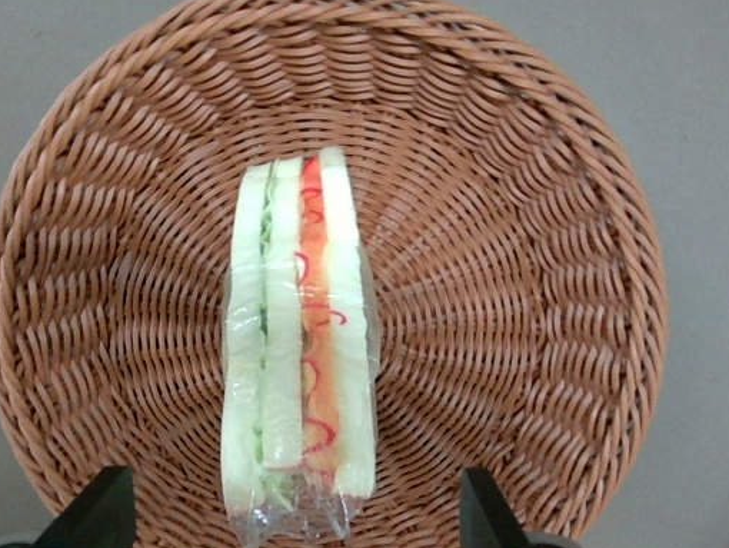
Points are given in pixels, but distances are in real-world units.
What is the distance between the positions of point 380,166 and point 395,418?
125 millimetres

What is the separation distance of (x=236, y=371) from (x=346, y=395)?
3.8 centimetres

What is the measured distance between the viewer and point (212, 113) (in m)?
0.256

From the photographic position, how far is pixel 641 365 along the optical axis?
23.8 centimetres

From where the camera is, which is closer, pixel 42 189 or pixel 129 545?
pixel 129 545

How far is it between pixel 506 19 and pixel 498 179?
7.7 centimetres

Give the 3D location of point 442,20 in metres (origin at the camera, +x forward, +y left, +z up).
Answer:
(0.218, -0.030, 0.097)

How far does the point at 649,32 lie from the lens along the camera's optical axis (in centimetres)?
27.5

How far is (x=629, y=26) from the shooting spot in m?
0.275

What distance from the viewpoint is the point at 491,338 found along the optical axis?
0.904 feet

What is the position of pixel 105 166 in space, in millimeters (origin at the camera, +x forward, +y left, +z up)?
(241, 114, 47)

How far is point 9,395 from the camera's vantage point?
233mm

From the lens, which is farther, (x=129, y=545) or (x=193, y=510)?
(x=193, y=510)

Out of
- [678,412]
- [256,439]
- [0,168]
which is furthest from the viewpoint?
[678,412]

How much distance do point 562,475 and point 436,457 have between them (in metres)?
0.063

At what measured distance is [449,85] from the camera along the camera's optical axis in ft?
0.781

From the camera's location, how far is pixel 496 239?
0.273 m
